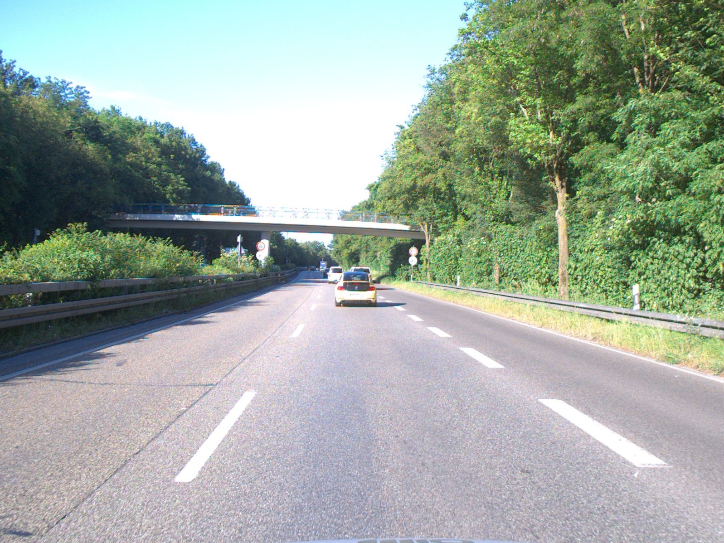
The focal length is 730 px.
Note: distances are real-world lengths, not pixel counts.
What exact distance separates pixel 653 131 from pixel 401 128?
5190 cm

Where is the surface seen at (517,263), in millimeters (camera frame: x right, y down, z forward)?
(7965, -394, 37173)

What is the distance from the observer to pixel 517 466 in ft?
19.7

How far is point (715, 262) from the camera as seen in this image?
18067 mm

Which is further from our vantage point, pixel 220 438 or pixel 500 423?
pixel 500 423

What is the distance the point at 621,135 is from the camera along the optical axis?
2111 centimetres

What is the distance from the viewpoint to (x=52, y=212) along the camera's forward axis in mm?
58206

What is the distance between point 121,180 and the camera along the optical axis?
231 feet

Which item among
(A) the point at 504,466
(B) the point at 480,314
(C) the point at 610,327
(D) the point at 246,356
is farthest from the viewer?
(B) the point at 480,314

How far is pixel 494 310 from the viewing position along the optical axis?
28642mm

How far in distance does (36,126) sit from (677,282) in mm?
47687

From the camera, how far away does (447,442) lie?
22.3ft

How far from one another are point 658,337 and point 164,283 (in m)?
16.3

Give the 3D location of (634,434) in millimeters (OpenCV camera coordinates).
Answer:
(2679, 1529, 7137)

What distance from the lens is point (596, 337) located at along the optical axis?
56.0 feet

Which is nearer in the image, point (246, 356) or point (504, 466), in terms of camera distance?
point (504, 466)

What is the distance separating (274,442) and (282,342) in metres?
9.55

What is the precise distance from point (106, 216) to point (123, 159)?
653 centimetres

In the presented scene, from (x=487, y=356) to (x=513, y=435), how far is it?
702cm

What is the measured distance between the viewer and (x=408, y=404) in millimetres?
8629

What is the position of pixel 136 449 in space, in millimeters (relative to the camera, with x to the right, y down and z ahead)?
(-1974, 1487, 6472)

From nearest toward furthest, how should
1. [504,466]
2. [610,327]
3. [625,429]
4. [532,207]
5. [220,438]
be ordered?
[504,466], [220,438], [625,429], [610,327], [532,207]

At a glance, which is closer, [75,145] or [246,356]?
[246,356]
